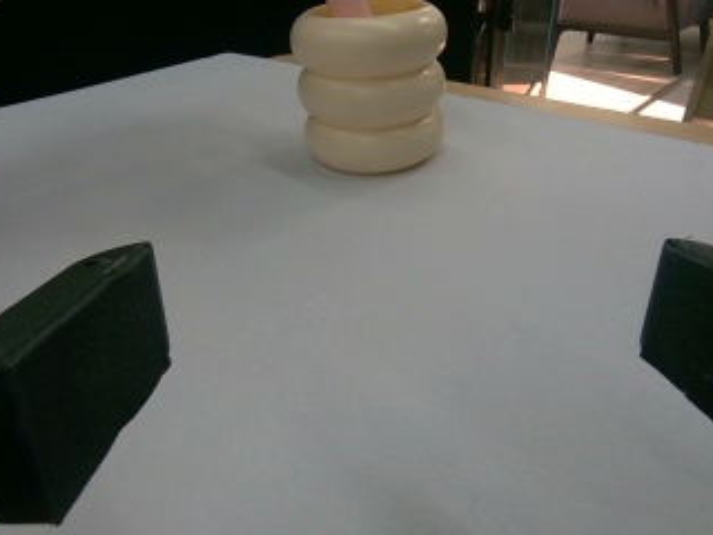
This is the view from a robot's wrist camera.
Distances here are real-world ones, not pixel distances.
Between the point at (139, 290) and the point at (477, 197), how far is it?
254 millimeters

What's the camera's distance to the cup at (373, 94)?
302 millimeters

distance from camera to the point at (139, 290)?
82 millimeters

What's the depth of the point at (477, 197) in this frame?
304 millimeters

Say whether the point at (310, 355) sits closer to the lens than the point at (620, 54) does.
yes

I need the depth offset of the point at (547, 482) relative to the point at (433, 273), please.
-93 millimeters

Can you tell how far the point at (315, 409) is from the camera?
180 millimeters

